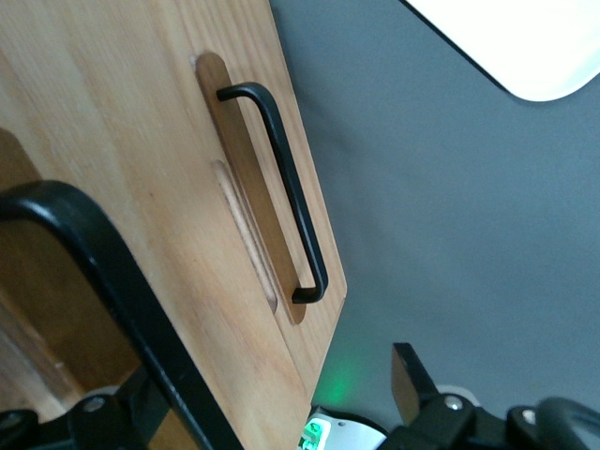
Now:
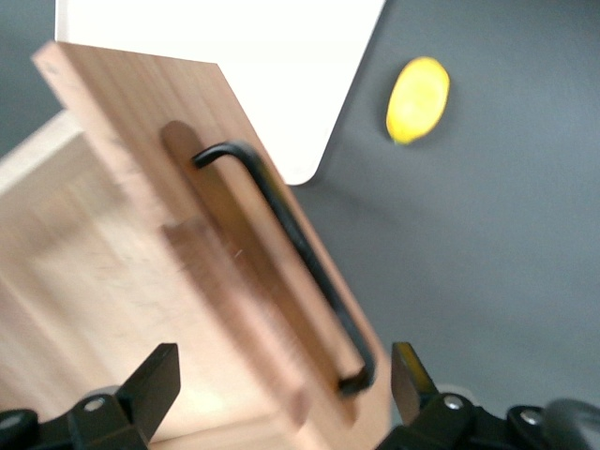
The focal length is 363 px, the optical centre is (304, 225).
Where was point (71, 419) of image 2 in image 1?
on the gripper
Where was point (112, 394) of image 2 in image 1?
on the gripper
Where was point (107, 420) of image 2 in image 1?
on the gripper
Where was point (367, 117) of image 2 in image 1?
out of view
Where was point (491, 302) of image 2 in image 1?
out of view
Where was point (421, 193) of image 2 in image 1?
out of view
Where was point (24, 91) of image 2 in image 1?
out of view
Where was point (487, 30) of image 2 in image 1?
out of view
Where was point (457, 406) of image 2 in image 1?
on the gripper
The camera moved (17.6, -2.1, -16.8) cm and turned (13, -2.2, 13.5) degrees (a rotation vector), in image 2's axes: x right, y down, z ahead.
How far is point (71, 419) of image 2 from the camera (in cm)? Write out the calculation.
In image 1: it moves with the camera, so can't triangulate
Depth by eye ≈ 9.3 cm
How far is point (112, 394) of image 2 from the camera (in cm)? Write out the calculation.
In image 1: it moves with the camera, so can't triangulate
Depth by eye ≈ 10.8 cm
